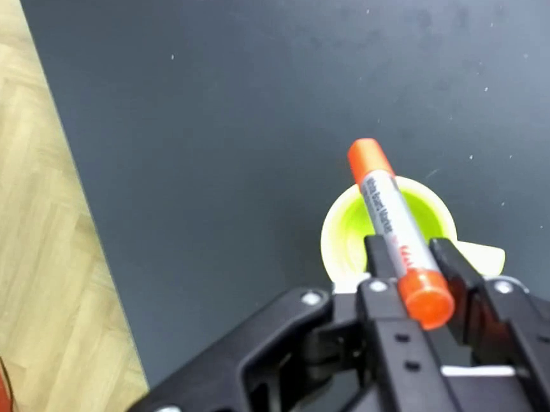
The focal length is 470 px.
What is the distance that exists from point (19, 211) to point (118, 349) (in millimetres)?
468

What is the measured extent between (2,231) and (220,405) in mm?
1482

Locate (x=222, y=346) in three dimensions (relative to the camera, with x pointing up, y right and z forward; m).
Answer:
(-0.030, -0.011, 0.102)

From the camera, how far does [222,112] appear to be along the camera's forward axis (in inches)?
16.88

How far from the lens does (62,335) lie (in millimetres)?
1315

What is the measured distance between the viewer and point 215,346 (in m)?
0.102

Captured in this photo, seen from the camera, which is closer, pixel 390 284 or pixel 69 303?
pixel 390 284

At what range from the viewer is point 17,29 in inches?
54.07

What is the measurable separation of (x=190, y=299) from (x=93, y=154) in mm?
166

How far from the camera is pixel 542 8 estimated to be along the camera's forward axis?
0.355 m

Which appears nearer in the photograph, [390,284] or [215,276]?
[390,284]

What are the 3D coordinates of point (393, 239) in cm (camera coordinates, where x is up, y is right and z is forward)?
(-1.2, 4.1, 15.6)

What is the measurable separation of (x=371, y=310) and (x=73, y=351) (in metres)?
1.364

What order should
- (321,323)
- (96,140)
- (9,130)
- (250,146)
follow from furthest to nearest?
(9,130)
(96,140)
(250,146)
(321,323)

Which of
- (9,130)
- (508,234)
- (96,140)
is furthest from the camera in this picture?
(9,130)

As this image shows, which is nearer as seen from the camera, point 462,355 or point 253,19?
point 462,355

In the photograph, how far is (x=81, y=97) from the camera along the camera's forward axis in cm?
47.0

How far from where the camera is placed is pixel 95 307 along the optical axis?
4.225 ft

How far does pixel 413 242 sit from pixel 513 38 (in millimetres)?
293

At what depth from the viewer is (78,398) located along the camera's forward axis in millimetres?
1297

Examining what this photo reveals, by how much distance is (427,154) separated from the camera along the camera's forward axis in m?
0.375

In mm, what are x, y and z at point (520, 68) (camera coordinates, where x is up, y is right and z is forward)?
(110, 196, 357)

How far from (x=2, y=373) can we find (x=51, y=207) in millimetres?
476
